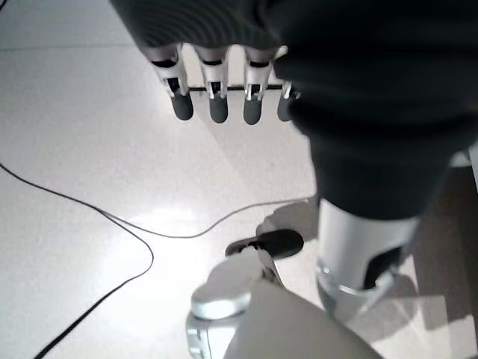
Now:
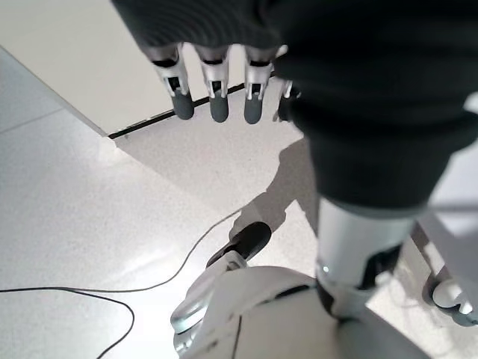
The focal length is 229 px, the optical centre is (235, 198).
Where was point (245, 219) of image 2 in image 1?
[280, 220]
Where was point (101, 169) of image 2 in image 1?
[168, 116]
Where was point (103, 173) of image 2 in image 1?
[167, 121]
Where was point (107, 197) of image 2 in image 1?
[162, 144]
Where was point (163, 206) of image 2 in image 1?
[209, 174]
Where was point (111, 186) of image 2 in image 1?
[170, 136]
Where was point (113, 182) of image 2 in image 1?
[173, 132]
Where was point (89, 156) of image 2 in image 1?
[161, 99]
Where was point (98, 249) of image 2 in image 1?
[137, 188]
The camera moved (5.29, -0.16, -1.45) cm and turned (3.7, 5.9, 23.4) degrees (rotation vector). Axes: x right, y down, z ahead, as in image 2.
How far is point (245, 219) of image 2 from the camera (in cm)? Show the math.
Same point in image 1: (280, 220)
Lens distortion: small
With the camera's turn undone = (280, 220) rotated by (-3.7, -5.9, -23.4) degrees = (265, 219)
Disparity in x = 265 - 245 = 20 px
Pixels from centre = 265 - 235 = 30 px
Depth = (focal length · move right - pixels from centre · move ahead) / disparity = (229 · 5.29 - 30 · (-1.45)) / 20 = (1211.41 - (-43.5)) / 20 = 1254.91 / 20 = 62.7 cm
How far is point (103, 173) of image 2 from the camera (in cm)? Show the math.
Same point in image 1: (167, 121)
Lens distortion: small
With the camera's turn undone = (167, 121) rotated by (-3.7, -5.9, -23.4) degrees = (119, 173)
Disparity in x = 119 - 103 = 16 px
Pixels from centre = 119 - 235 = -116 px
Depth = (focal length · move right - pixels from centre · move ahead) / disparity = (229 · 5.29 - (-116) · (-1.45)) / 16 = (1211.41 - 168.2) / 16 = 1043.21 / 16 = 65.2 cm
